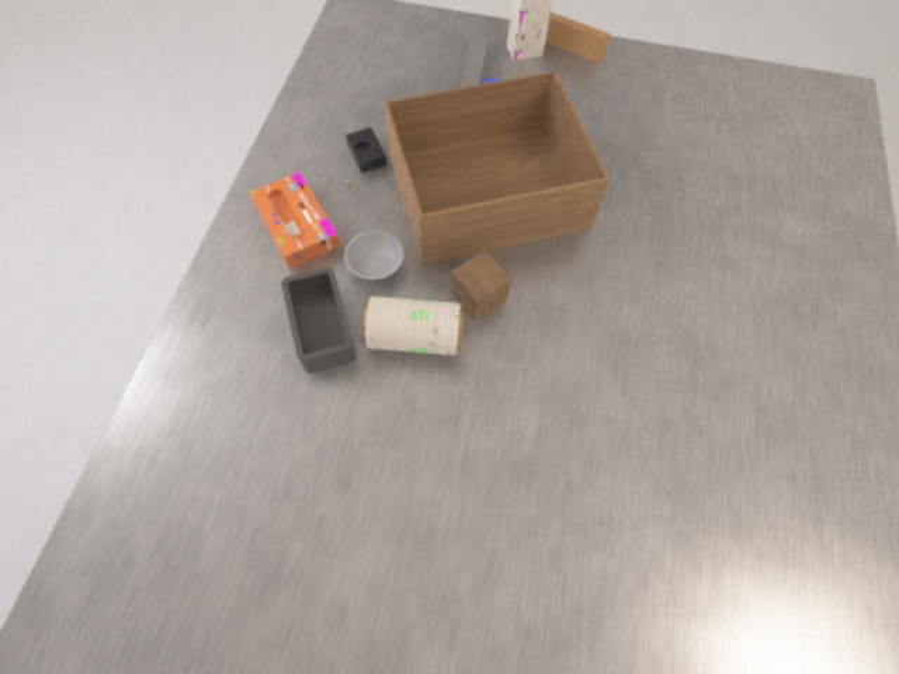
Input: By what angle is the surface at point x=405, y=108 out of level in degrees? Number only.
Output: 90
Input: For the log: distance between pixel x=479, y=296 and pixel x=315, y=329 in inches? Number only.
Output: 8.6
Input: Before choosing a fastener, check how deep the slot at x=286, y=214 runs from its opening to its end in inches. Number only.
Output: 0.4
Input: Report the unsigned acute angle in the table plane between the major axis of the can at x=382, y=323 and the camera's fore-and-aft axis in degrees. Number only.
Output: 87
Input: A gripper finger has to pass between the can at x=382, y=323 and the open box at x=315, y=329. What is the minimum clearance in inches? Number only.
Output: 0.5
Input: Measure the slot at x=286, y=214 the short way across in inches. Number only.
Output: 0.8
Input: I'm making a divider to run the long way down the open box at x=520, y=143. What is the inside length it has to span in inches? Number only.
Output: 9.7
